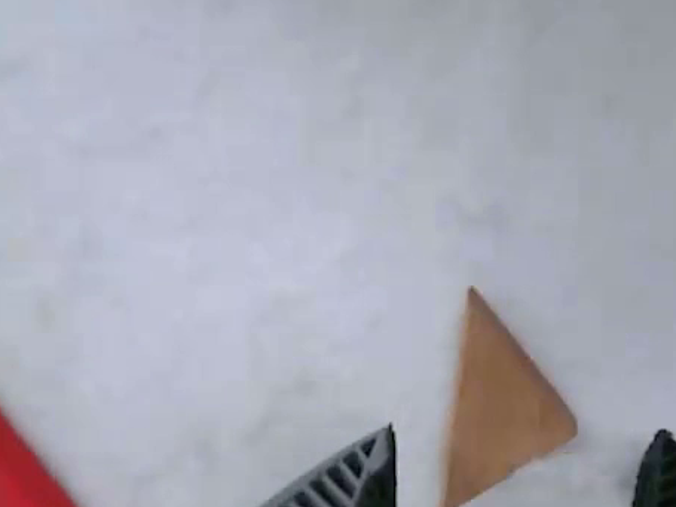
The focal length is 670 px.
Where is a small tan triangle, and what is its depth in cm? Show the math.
Pixel: (499, 403)
Edge pixels: (454, 401), (575, 419)
Span in pixels = √((575 - 454)² + (419 - 401)²) = 122 px
True span ≈ 2.4 cm
Distance = focal length · true span / span in pixels = 670 · 2.4 / 122 = 13.2 cm
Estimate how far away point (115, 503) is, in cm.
15.8
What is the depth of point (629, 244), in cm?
12.0
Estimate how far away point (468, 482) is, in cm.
14.1
